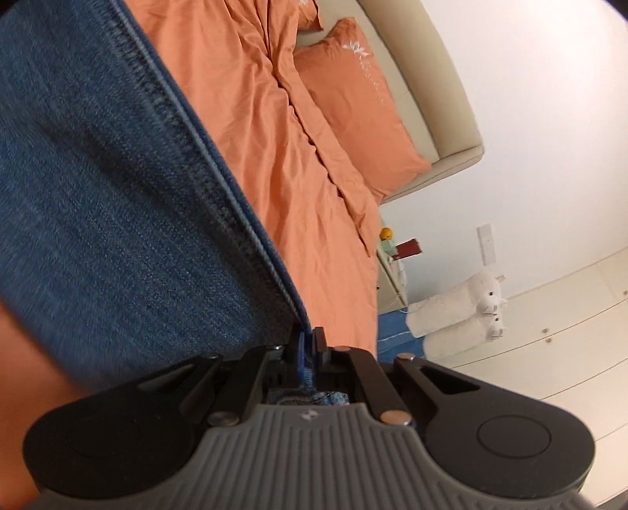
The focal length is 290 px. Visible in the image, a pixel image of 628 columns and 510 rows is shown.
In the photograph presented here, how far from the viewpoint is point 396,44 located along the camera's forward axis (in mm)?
876

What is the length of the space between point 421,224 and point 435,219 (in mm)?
85

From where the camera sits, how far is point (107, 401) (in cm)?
5.4

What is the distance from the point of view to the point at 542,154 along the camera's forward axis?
107.5cm

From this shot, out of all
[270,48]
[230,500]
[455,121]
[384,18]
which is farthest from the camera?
[455,121]

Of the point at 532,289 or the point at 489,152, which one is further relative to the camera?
the point at 532,289

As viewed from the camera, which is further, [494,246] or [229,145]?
[494,246]

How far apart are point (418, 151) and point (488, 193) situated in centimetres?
50.1

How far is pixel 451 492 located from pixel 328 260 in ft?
1.750

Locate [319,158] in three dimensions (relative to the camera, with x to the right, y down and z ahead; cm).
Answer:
(2.8, -27.6, 73.9)

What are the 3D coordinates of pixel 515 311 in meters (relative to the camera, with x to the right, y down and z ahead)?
(1.440, 0.338, 1.644)

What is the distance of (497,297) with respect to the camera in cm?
124.3

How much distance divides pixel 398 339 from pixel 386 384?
1.598 m

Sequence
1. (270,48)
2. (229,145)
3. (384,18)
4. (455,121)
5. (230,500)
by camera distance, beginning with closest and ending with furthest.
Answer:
(230,500) → (229,145) → (270,48) → (384,18) → (455,121)

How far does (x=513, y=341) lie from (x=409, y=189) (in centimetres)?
124.0

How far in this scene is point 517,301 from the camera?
1689 mm

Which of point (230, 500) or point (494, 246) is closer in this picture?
point (230, 500)

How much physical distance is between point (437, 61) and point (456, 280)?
1.310 metres

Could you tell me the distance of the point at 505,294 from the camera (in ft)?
5.716

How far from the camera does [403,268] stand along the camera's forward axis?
1.638 meters

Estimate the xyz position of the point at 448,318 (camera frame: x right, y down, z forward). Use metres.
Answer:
(0.731, 0.292, 1.392)

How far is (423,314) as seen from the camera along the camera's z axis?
4.732 ft

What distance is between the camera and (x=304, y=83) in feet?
2.541
